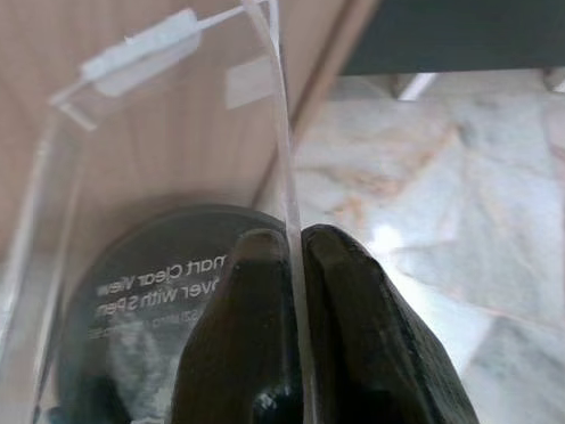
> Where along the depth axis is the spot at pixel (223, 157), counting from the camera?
43.6 cm
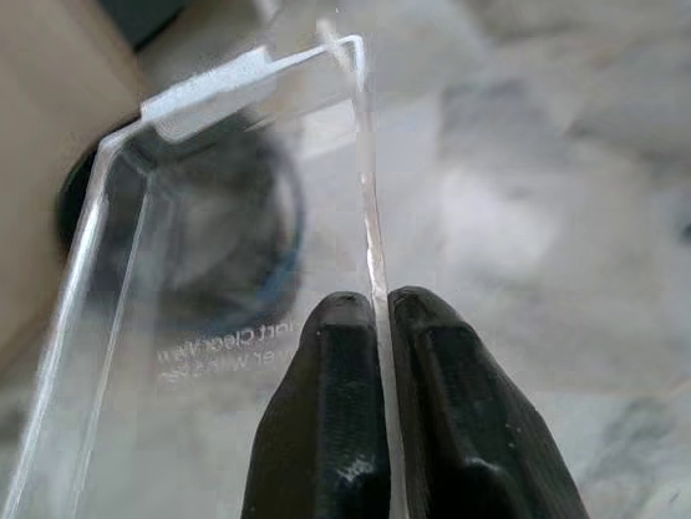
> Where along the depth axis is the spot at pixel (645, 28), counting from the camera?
90.6 cm
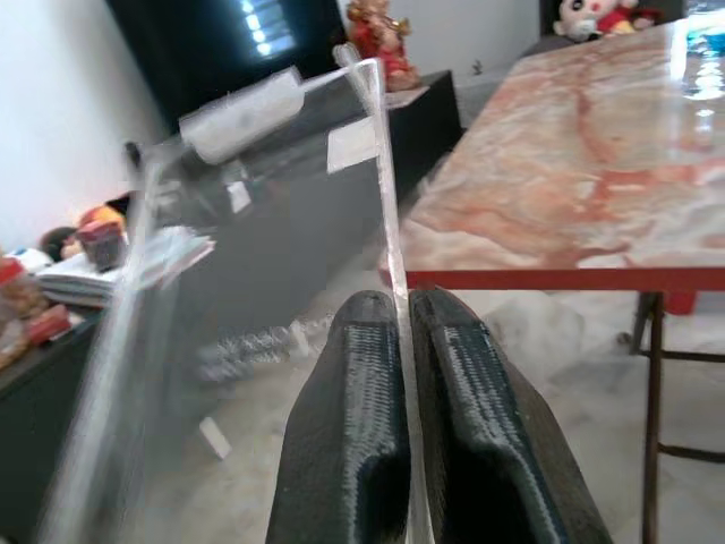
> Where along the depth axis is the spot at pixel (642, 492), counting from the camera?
73.8 cm
